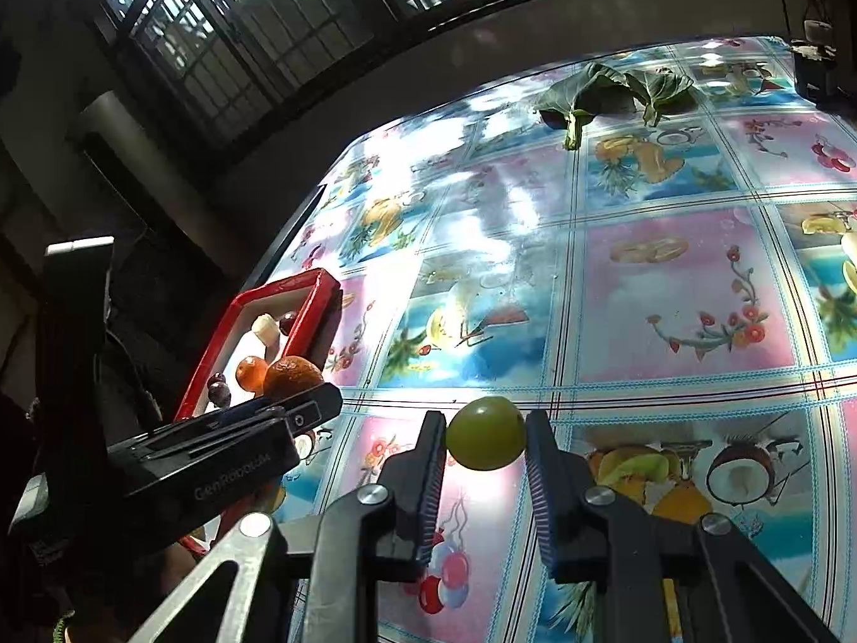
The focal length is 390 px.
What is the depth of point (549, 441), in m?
0.103
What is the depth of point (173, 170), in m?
1.410
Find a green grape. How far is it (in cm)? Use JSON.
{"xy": [485, 438], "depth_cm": 11.5}
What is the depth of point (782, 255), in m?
0.187
